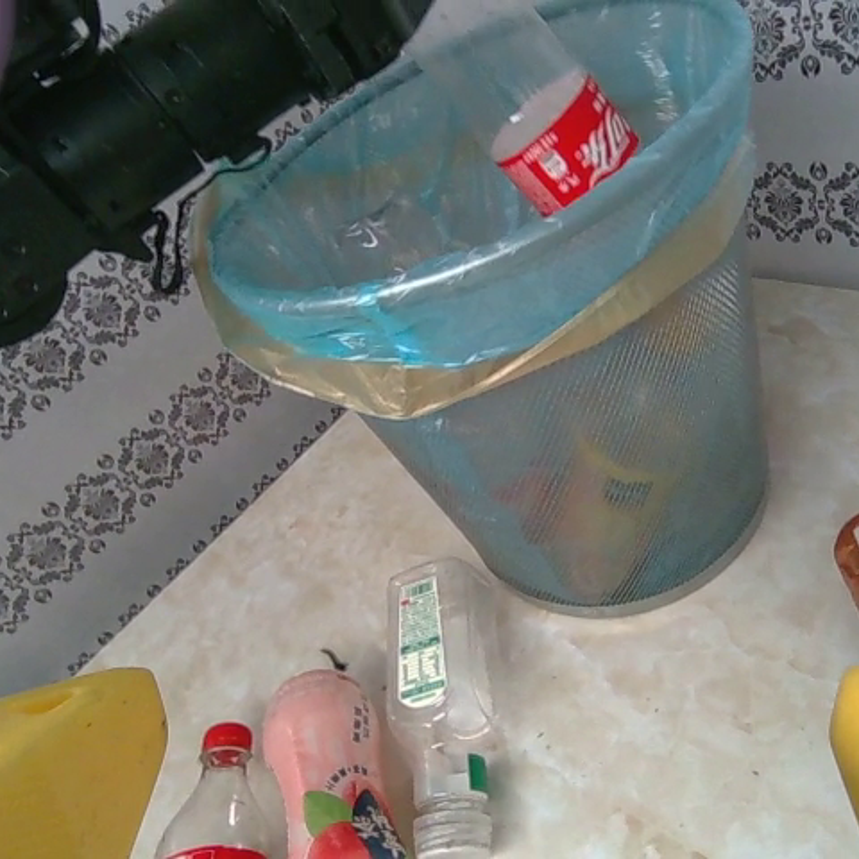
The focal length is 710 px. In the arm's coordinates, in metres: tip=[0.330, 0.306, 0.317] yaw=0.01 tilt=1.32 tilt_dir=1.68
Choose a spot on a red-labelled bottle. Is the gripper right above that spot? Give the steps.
Red-labelled bottle: pixel (557, 135)
Where the gripper would land: below the picture
Error right in the picture ≈ 0.019 m
Error up in the picture ≈ 0.313 m
Picture right, in the arm's axes = (cos(yaw), sin(yaw)) = (cos(0.01), sin(0.01)) = (1.000, 0.010)
Picture up, in the arm's axes = (-sin(yaw), cos(yaw)) = (-0.010, 1.000)
Move = error right × picture right + error up × picture up = 0.019 × (1.000, 0.010) + 0.313 × (-0.010, 1.000) = (0.016, 0.313) m
Target = tip + move = (0.330, 0.306) + (0.016, 0.313) = (0.346, 0.619) m
Distance to move = √(0.016² + 0.313²) = 0.313 m
Lined up (within 0.02 m)? 0.313 ≥ 0.02, so no
